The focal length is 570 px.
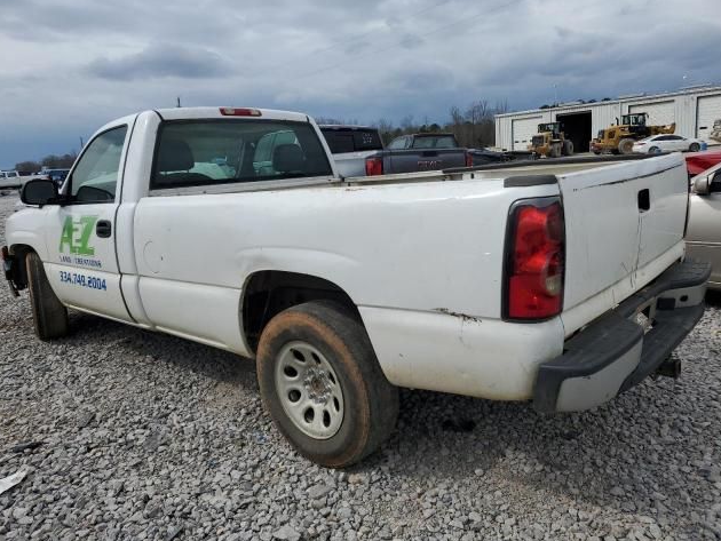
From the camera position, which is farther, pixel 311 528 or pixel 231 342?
pixel 231 342

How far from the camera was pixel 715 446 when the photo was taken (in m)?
2.95

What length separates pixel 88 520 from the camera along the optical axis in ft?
8.77

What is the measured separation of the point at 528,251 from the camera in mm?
2103

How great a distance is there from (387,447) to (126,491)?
135cm

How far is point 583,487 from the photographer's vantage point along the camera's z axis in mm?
2684

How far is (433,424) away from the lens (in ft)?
10.9

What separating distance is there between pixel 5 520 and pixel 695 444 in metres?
3.44

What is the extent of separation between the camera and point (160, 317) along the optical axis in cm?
371

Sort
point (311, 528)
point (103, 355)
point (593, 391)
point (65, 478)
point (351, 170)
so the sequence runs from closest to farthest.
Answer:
1. point (593, 391)
2. point (311, 528)
3. point (65, 478)
4. point (103, 355)
5. point (351, 170)

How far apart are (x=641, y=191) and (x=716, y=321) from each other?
2.81m

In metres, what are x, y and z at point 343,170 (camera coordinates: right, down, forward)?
(-0.30, -1.79, 10.29)

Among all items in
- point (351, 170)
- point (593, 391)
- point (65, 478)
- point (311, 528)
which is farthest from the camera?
point (351, 170)

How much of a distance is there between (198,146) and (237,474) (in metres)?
2.33

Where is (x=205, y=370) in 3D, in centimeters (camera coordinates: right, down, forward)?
(-119, 76, 439)

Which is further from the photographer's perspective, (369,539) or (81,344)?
(81,344)

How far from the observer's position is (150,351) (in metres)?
4.90

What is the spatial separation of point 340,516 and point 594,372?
130 centimetres

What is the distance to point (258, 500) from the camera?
2.76m

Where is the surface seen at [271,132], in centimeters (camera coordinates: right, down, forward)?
(-70, -110, 455)

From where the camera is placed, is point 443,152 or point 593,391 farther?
point 443,152

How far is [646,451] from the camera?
2.95m

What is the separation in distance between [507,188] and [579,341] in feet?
2.32
